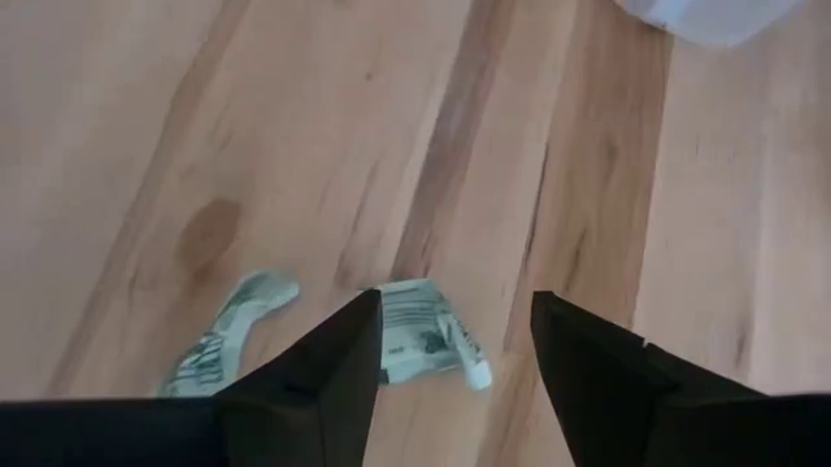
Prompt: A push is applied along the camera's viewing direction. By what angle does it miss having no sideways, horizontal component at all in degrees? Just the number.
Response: 15

